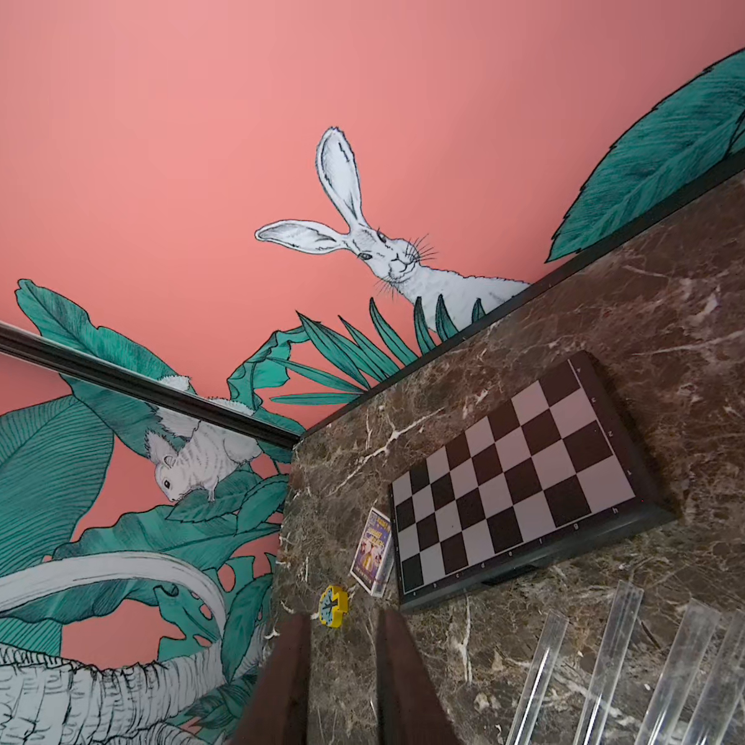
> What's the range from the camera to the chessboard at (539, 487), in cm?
It's roughly 36.6cm from the lens.
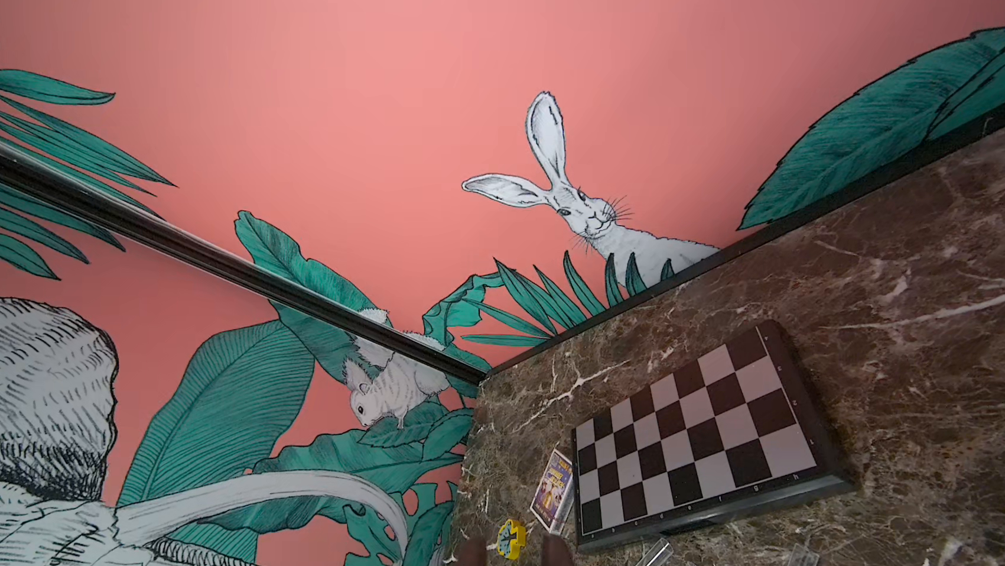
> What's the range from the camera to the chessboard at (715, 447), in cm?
It's roughly 37.0cm from the lens.
